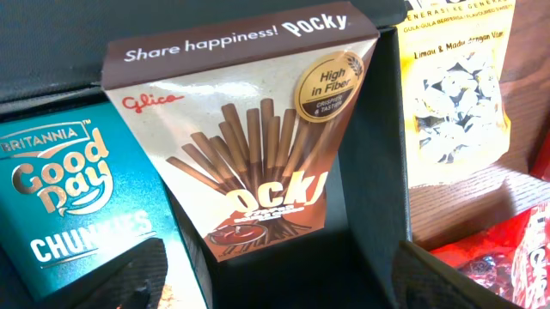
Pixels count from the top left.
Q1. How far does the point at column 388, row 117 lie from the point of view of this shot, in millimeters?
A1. 129 mm.

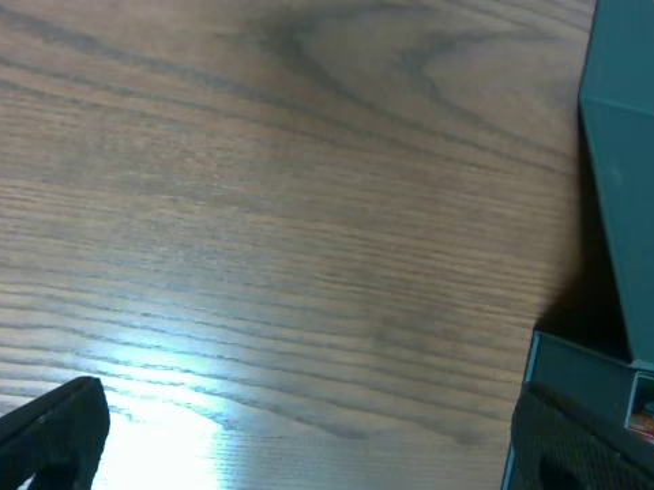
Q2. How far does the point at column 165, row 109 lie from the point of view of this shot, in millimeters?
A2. 268 mm.

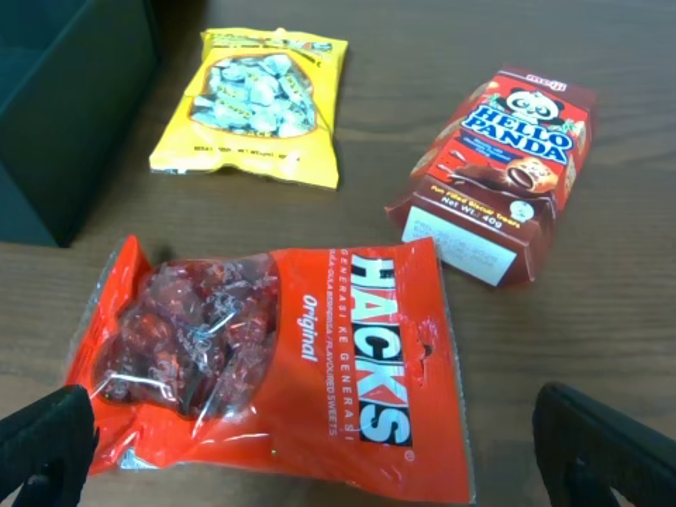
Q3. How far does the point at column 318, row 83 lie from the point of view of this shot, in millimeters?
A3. 307 mm.

